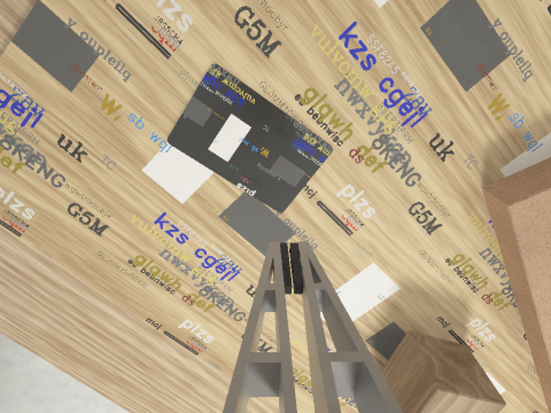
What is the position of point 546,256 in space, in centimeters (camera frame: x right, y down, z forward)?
(16.5, 3.1, 23.2)

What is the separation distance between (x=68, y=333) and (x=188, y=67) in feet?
0.739

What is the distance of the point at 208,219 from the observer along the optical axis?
238mm

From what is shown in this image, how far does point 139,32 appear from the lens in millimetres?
188

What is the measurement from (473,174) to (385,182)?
5.5 cm

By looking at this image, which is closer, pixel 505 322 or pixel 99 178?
pixel 99 178

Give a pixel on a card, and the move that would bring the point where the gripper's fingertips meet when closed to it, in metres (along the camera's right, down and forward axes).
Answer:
[248, 140], offset (-0.020, -0.052, 0.100)

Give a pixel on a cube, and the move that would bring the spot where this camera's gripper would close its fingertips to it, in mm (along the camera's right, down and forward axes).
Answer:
(439,378), offset (106, 103, 136)

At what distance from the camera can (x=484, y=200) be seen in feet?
0.797

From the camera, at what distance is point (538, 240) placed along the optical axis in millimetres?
226

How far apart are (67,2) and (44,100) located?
5.4 centimetres

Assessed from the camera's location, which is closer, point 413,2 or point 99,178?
point 413,2

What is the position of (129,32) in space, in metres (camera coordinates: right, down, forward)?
(-0.077, -0.091, 0.187)

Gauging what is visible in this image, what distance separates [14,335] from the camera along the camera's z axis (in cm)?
27.5

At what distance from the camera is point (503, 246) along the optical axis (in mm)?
251

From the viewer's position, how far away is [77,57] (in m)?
0.191

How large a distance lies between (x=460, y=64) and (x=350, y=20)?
6.7cm

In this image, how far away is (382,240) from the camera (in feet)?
0.827
